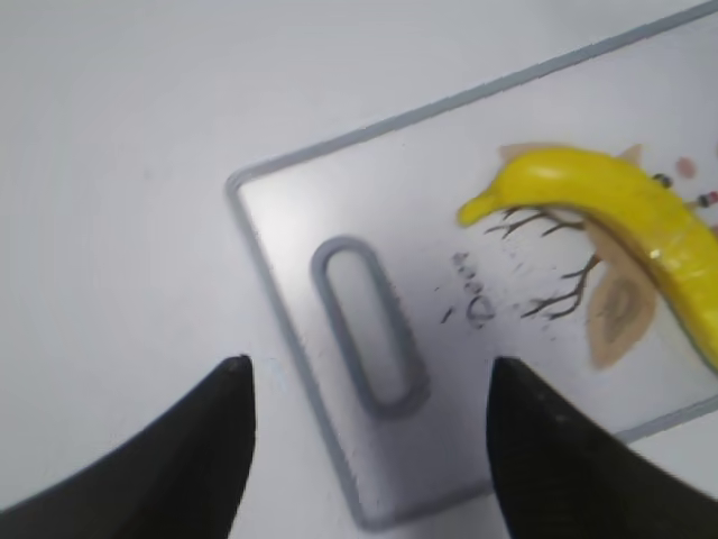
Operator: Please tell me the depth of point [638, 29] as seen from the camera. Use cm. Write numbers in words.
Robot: thirty-three centimetres
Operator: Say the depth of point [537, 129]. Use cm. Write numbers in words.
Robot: thirty-two centimetres
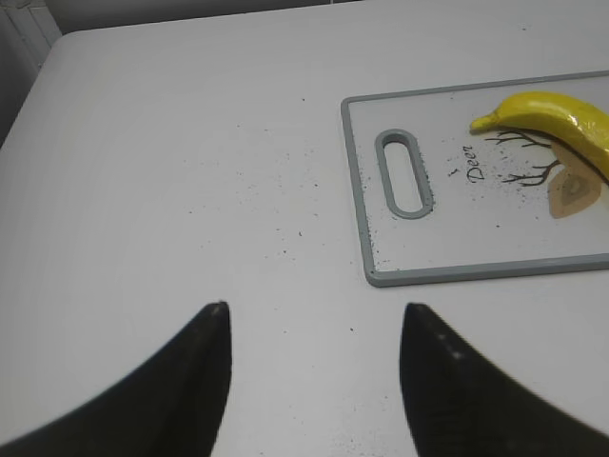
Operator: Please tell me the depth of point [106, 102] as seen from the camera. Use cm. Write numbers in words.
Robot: fifty-four centimetres
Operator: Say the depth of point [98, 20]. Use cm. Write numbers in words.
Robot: sixty-seven centimetres
